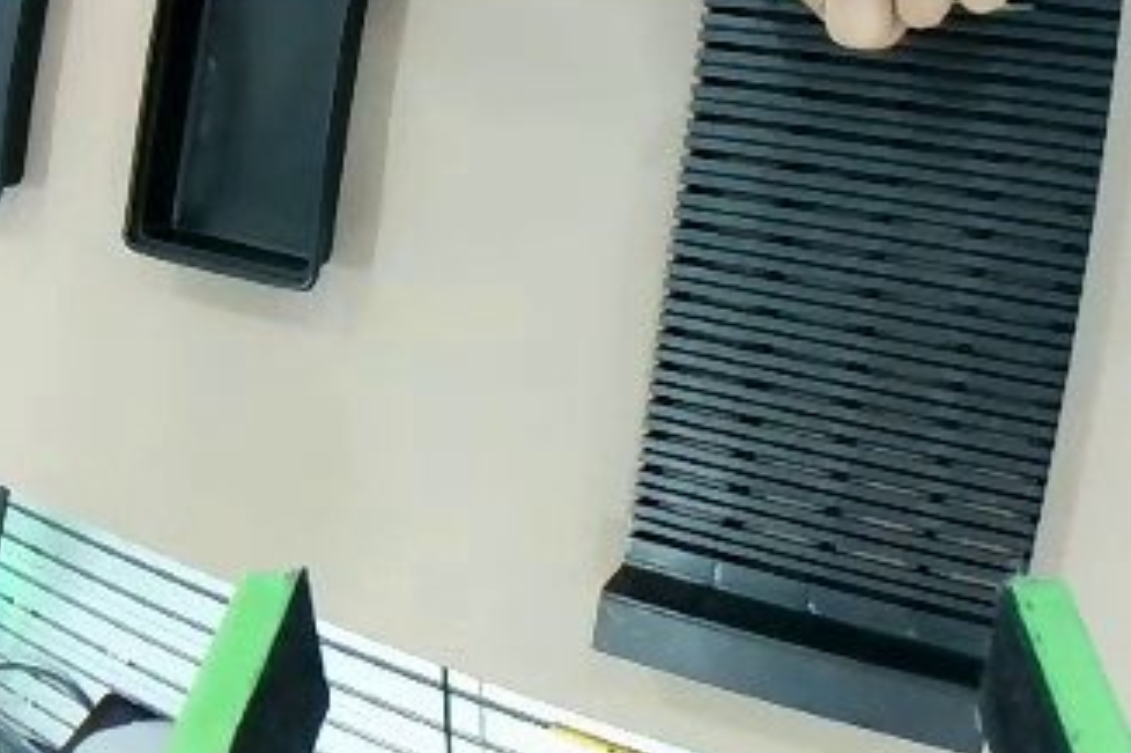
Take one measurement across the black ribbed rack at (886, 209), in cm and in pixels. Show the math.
True span ≈ 17.6 cm
Edges: (691, 125), (1097, 181)
Apparent span = √((1097 - 691)² + (181 - 125)²) = 410 px
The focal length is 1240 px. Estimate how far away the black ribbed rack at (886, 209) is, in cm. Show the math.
Distance from the camera = focal length × true span / apparent span = 1240 × 17.6 / 410 = 53.2 cm
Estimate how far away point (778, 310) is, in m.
0.53
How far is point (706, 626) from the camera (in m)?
0.52
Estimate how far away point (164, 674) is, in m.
0.89
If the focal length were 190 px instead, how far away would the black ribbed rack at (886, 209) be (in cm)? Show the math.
Distance from the camera = focal length × true span / apparent span = 190 × 17.6 / 410 = 8.2 cm
